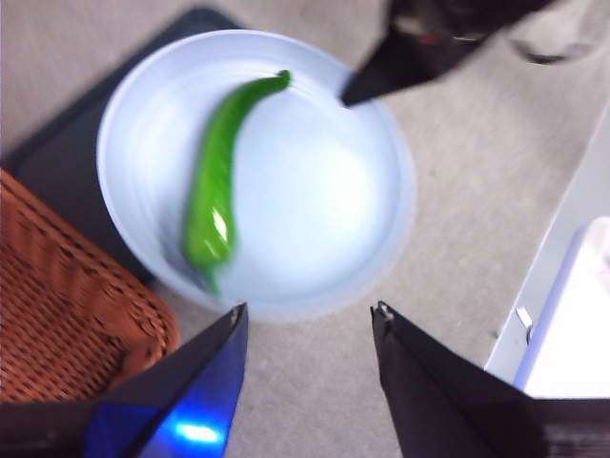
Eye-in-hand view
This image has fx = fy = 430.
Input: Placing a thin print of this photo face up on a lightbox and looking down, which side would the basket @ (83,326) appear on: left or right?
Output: Left.
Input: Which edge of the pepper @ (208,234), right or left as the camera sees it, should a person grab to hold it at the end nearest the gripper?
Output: Right.
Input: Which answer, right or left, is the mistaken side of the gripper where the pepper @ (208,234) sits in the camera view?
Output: Right.
